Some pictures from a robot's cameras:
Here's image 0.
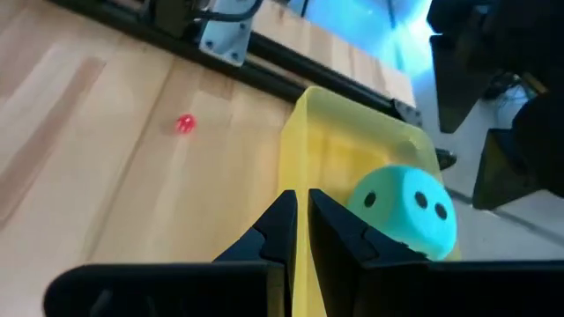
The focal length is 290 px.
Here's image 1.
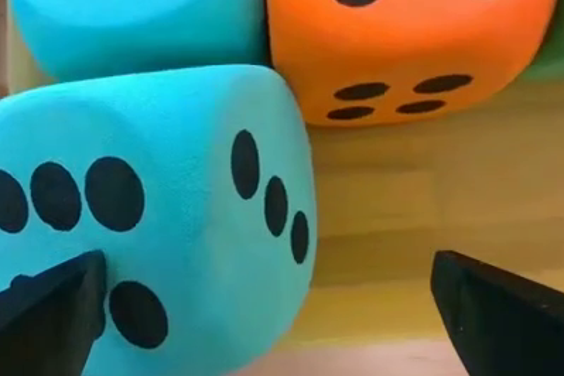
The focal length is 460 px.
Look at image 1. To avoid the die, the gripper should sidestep right.
